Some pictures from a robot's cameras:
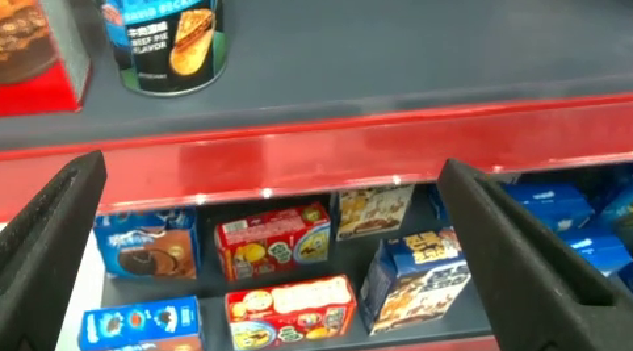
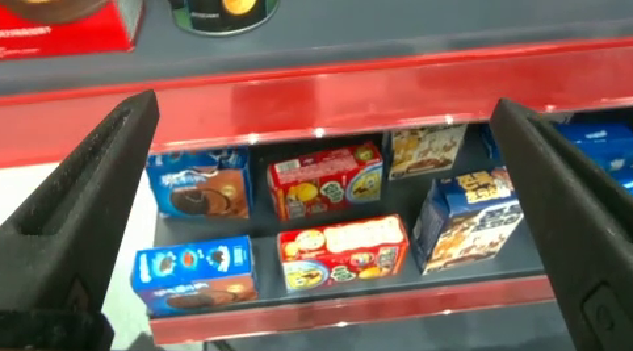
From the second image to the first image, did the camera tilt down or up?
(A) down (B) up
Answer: (B)
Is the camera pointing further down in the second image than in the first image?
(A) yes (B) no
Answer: (A)
